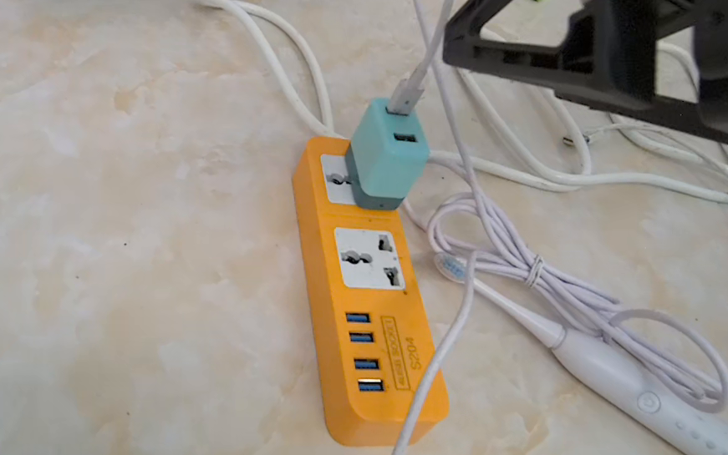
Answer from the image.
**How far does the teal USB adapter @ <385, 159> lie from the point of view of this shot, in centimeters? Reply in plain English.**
The distance from the camera to the teal USB adapter @ <385, 159> is 29.2cm.

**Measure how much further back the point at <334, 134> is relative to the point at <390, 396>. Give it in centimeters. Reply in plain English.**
Taking the point at <390, 396> as the reference, the point at <334, 134> is farther away by 11.9cm.

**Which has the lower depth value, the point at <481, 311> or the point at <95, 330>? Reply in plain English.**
Between the point at <481, 311> and the point at <95, 330>, the one more in the foreground is the point at <95, 330>.

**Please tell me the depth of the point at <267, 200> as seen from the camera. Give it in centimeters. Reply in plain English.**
The camera sees the point at <267, 200> at a depth of 33.5cm.

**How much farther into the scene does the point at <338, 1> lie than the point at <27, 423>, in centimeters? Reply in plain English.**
Relative to the camera, the point at <338, 1> is deeper than the point at <27, 423> by 26.1cm.

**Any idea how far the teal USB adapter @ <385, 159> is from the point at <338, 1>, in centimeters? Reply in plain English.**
In the real scene, the teal USB adapter @ <385, 159> and the point at <338, 1> are separated by 24.7cm, point to point.

